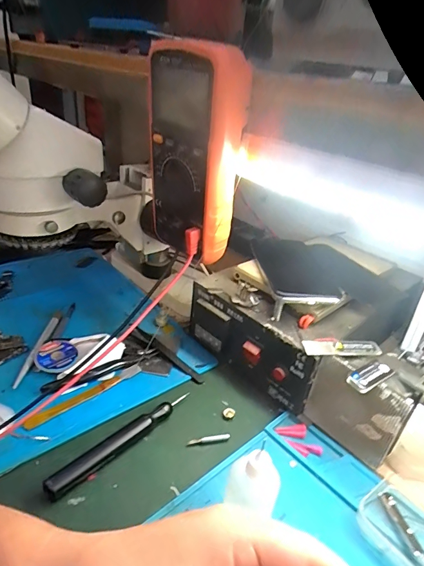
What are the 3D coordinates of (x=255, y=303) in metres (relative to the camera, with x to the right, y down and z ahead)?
(0.046, 0.021, 0.404)

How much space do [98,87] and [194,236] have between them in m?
0.551

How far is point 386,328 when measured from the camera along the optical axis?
46.9cm

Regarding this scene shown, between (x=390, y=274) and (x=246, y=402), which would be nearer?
(x=246, y=402)

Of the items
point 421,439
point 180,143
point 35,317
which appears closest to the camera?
point 180,143

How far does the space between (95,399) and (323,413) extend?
0.731ft

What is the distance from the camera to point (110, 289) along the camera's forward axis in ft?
1.796

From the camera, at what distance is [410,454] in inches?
13.97

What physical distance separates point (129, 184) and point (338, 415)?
1.226 feet

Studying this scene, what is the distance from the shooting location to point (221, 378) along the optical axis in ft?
1.407

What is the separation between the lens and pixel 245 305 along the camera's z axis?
15.57 inches

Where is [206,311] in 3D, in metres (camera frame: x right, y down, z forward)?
(-0.006, 0.032, 0.433)

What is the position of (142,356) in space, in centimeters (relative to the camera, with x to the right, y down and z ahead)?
(-7.9, 8.3, 43.4)

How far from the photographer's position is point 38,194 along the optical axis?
39.2 cm

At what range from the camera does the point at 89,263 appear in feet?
2.032

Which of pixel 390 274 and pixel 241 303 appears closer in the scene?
pixel 241 303

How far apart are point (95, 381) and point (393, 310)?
35.7 cm

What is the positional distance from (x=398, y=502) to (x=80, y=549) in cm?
25.5

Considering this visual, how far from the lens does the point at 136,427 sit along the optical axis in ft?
1.129

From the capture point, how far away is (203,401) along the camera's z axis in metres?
0.393

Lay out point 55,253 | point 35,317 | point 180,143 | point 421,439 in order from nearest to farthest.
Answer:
point 180,143 < point 421,439 < point 35,317 < point 55,253

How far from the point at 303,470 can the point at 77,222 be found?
1.093ft

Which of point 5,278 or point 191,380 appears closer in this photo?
point 191,380
